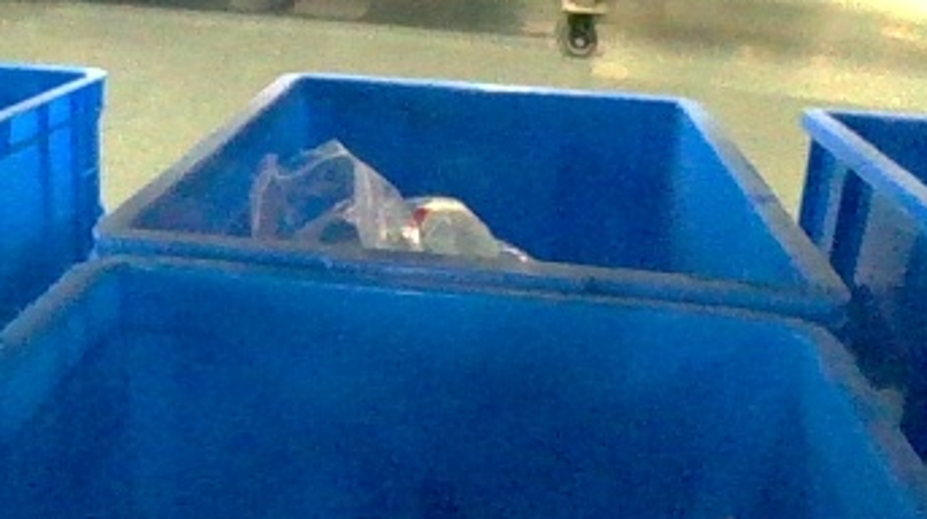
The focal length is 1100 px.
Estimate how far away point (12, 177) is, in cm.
79.3
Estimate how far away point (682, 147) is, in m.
0.85
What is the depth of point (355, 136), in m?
0.93
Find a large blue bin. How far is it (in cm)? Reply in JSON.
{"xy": [614, 155], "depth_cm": 89.5}
